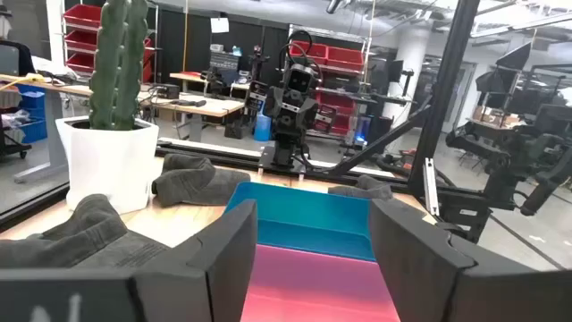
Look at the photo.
The spot at pixel (382,206) lies at roughly 0.10 meters from the camera.
In camera coordinates, the spot at pixel (46,165) has a depth of 2.39 meters.
The distance from the camera to the spot at pixel (438,49) comes out to 4.21 meters.
In this photo, of the spot at pixel (122,102) and the spot at pixel (334,37), the more distant one is the spot at pixel (334,37).
The camera is separated from the spot at pixel (384,33) by 4.22 meters.
From the viewpoint of this photo, the spot at pixel (40,13) is 3.69 meters away.
The vector from the spot at pixel (384,33) to the spot at pixel (382,206) has a length of 4.76 meters.
